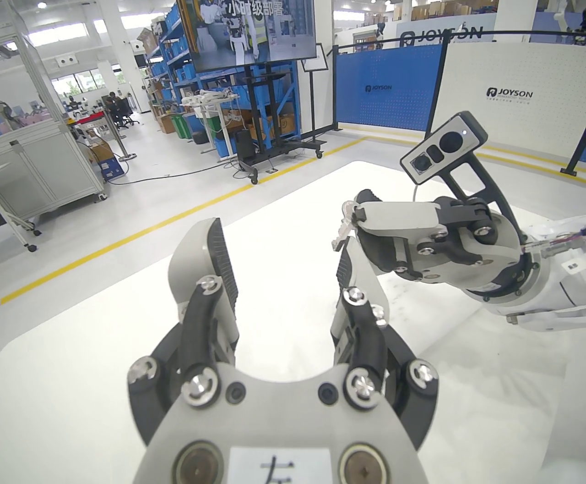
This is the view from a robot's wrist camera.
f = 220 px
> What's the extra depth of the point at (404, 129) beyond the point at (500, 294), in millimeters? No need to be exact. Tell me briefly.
It's 2682 millimetres deeper.
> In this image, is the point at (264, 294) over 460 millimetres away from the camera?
No.
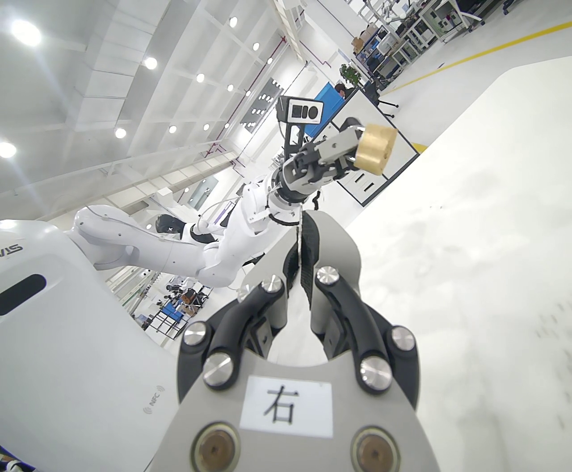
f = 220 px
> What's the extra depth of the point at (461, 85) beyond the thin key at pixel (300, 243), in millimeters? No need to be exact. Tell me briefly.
It's 2113 millimetres deeper.
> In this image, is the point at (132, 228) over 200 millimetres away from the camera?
Yes.
